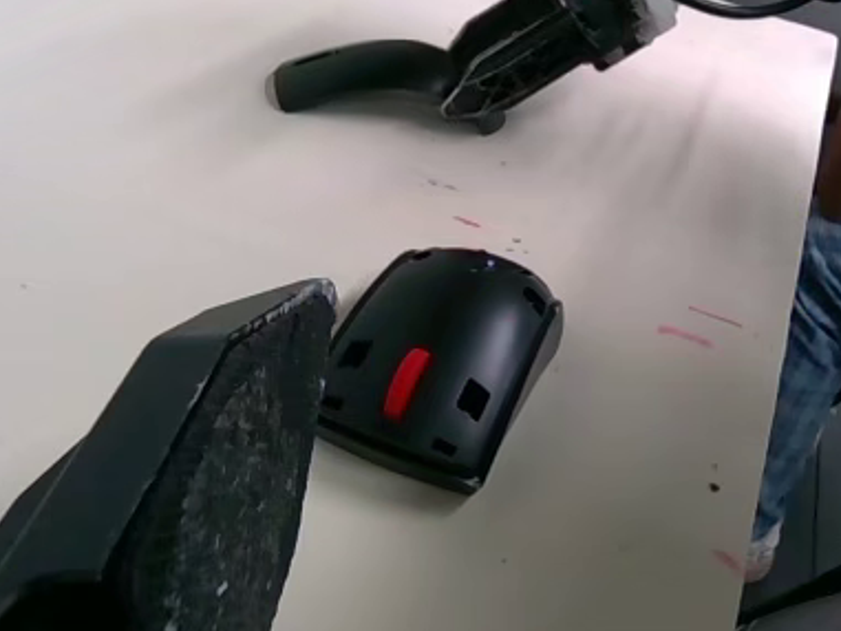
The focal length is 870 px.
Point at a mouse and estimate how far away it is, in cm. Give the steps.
Pixel: (442, 349)
Edges: (351, 313), (522, 406)
Span in the image = sqrt((522 - 351)**2 + (406 - 313)**2) = 195 px
True span ~ 5.5 cm
Distance from the camera = focal length * true span / span in the image = 870 * 5.5 / 195 = 24.5 cm
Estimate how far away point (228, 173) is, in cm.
33.6
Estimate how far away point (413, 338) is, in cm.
24.0
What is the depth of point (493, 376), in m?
0.242
